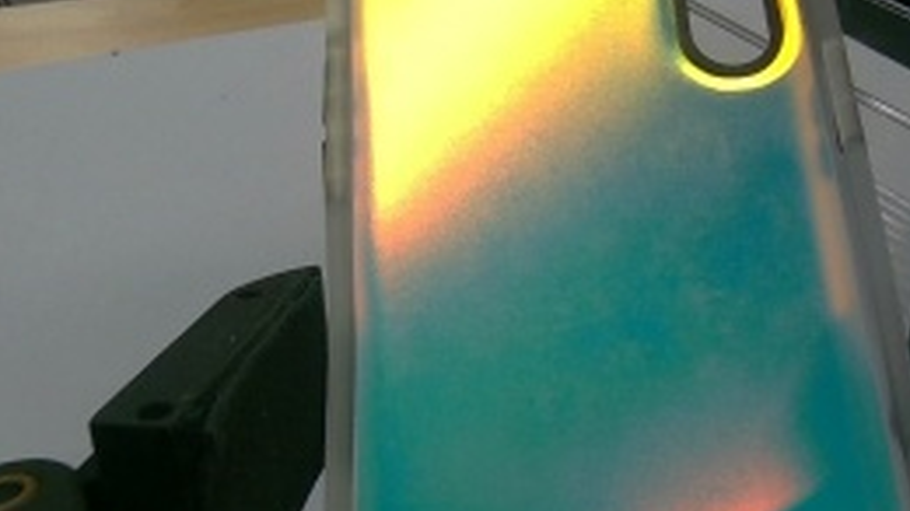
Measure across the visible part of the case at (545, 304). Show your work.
Physical span ≈ 6.5 cm
Edge pixels: (328, 306), (895, 303)
Apparent span = √((895 − 328)² + (306 − 303)²) = 567 px
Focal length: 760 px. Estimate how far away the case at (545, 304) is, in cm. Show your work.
Distance from the camera = focal length × physical span ÷ apparent span = 760 × 6.5 ÷ 567 = 8.7 cm
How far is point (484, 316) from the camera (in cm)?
8.5
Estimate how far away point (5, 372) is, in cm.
19.9
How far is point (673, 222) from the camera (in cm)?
8.7
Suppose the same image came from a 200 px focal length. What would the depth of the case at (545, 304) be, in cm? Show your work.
Distance from the camera = focal length × physical span ÷ apparent span = 200 × 6.5 ÷ 567 = 2.3 cm
